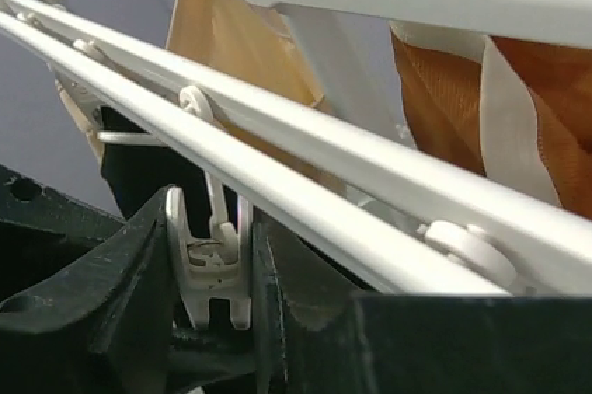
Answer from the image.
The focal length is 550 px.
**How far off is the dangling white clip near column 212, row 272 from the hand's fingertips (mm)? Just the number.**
19

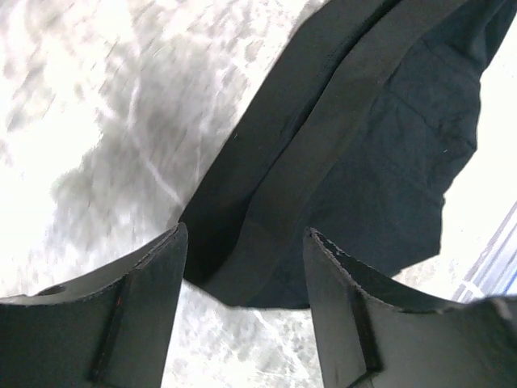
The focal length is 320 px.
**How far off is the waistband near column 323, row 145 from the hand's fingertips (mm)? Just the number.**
100

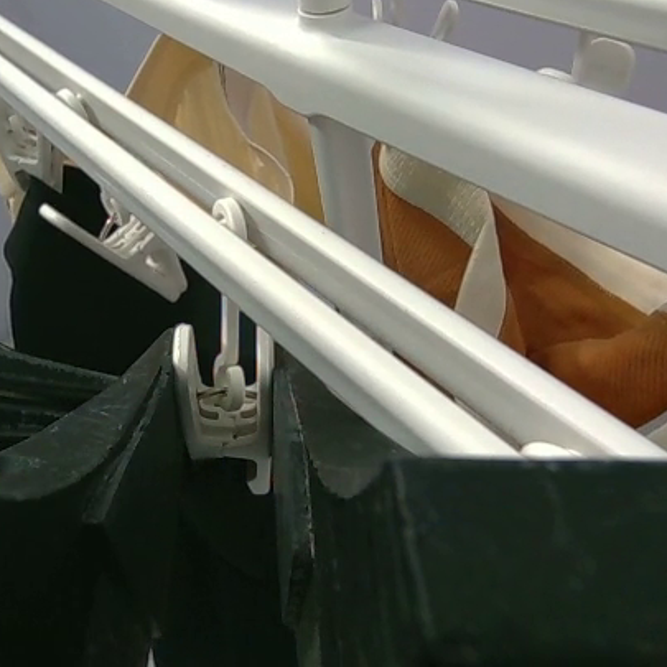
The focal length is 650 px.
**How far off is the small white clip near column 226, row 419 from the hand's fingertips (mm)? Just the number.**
19

